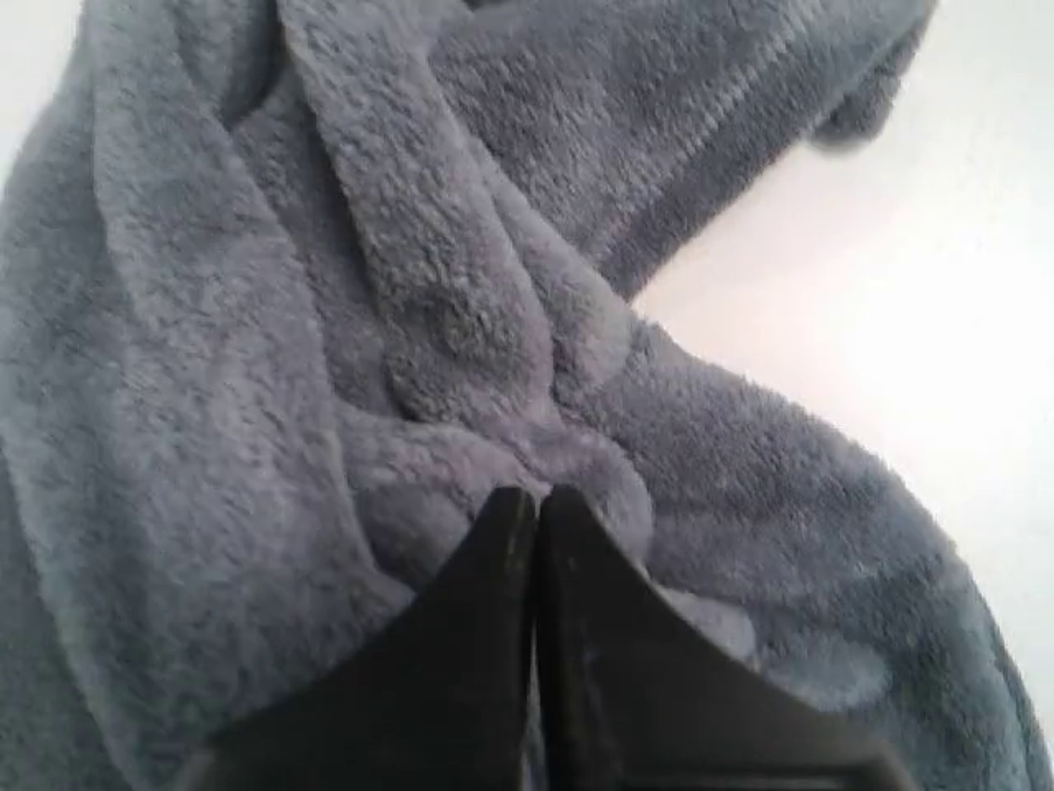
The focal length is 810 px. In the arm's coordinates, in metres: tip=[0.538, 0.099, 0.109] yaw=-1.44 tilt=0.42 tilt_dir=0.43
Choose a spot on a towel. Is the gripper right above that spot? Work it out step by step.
Towel: pixel (381, 280)
Where the gripper would land: (573, 499)
Gap right in the image ≈ -0.039 m
Gap up in the image ≈ 0.053 m
Image right, in the arm's axes = (cos(yaw), sin(yaw)) = (cos(-1.44), sin(-1.44)) = (0.130, -0.991)
Image up, in the arm's axes = (-sin(yaw), cos(yaw)) = (0.991, 0.130)
Move = gap right × image right + gap up × image up = -0.039 × (0.130, -0.991) + 0.053 × (0.991, 0.130) = (0.047, 0.046) m
New position = tip + move = (0.538, 0.099) + (0.047, 0.046) = (0.585, 0.145) m
Distance to move = √(0.047² + 0.046²) = 0.066 m
Lined up (within 0.02 m)? 0.066 ≥ 0.02, so no
